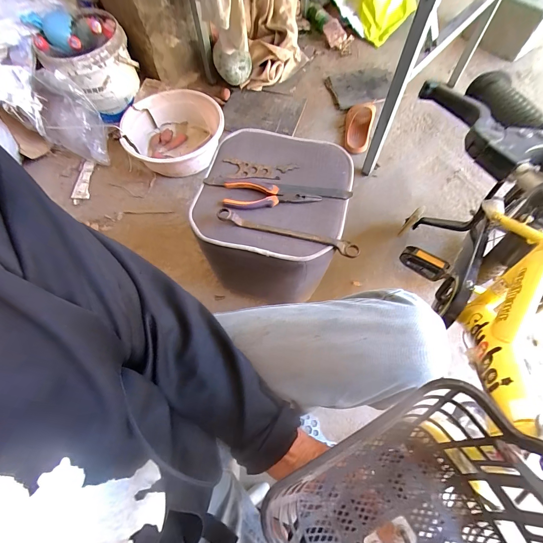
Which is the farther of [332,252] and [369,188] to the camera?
[369,188]

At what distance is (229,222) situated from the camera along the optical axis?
0.52 metres

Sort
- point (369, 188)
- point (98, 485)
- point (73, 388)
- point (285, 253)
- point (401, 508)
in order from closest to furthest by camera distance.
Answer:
point (73, 388)
point (98, 485)
point (401, 508)
point (285, 253)
point (369, 188)

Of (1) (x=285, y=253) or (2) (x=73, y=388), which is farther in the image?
(1) (x=285, y=253)

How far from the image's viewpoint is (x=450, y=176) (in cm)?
95.9

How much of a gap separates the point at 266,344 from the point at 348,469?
163 millimetres

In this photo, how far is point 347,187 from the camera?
1.837 ft

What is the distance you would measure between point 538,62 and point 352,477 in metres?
1.53

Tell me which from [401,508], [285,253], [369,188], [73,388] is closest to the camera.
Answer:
[73,388]

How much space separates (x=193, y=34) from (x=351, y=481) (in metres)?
1.24

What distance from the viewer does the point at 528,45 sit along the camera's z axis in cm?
98.5

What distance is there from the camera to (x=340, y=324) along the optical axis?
0.33 m

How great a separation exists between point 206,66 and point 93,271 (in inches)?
44.63

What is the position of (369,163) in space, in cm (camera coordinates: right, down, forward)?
(32.8, -36.2, 94.4)

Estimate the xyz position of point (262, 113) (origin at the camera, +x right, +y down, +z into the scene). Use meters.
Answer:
(-0.034, -0.572, 1.023)

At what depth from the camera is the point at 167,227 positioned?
2.894 ft

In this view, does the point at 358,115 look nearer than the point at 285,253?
No

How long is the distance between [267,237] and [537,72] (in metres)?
1.33

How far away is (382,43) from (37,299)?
1.42 metres

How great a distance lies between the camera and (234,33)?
69.7 cm

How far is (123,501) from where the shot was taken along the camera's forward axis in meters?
0.21

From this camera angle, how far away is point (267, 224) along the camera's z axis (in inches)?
20.53

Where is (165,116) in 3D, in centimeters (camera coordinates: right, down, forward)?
(-35.9, -52.3, 95.0)
